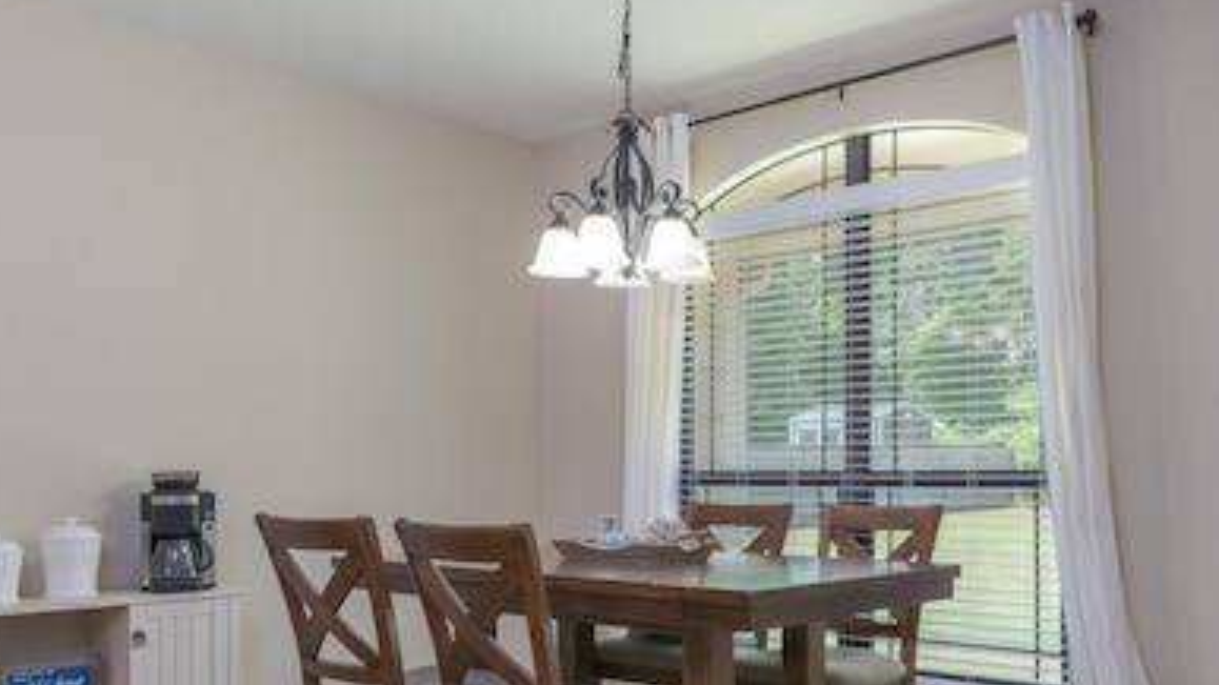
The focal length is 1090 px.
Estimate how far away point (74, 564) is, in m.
3.418
